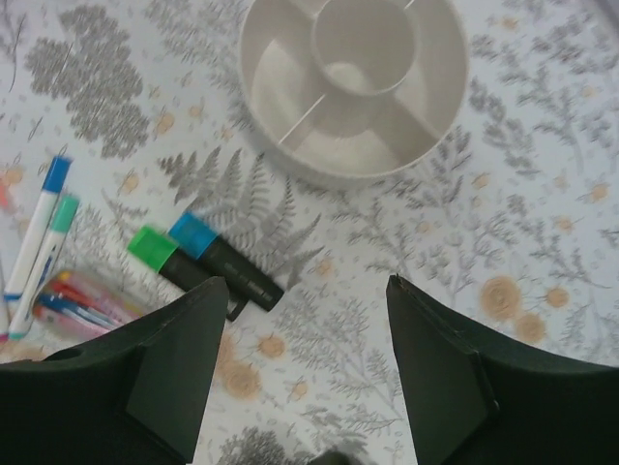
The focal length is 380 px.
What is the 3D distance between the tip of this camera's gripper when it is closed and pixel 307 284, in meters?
0.18

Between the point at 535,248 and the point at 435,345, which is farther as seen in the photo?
the point at 535,248

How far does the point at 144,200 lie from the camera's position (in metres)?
0.32

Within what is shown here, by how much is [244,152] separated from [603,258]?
34.4 centimetres

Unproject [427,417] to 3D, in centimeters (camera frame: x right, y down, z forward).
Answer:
(3.1, 4.7, 9.8)

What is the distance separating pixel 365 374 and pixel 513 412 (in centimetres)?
29.2

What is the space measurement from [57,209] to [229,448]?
0.803 feet

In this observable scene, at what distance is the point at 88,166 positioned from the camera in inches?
12.40

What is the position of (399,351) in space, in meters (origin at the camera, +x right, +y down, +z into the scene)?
(0.031, 0.039, 0.129)

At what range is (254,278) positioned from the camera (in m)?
0.31

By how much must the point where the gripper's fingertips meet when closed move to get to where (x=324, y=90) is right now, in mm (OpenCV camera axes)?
(10, -109, 84)

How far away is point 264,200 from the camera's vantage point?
0.33 meters

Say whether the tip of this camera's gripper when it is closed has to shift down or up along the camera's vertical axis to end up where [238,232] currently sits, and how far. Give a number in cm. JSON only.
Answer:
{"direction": "up", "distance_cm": 2.2}

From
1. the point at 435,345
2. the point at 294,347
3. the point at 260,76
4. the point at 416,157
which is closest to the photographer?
the point at 435,345

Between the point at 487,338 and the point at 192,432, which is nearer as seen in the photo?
the point at 487,338

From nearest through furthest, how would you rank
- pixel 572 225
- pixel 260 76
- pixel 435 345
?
1. pixel 435 345
2. pixel 260 76
3. pixel 572 225

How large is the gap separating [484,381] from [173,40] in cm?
35.2

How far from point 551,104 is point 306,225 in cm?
25.5

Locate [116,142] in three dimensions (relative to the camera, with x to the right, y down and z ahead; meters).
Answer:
(-0.162, -0.079, 0.317)

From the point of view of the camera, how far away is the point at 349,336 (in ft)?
1.09

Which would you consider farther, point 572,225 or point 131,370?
point 572,225

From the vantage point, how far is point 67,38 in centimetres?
31.4

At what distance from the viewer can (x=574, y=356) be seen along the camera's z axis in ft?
1.14

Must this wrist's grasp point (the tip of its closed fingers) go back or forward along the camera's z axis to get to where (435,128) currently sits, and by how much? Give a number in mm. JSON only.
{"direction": "forward", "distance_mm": 101}

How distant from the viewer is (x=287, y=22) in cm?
26.7

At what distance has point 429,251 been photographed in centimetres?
33.8

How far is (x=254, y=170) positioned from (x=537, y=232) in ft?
0.86
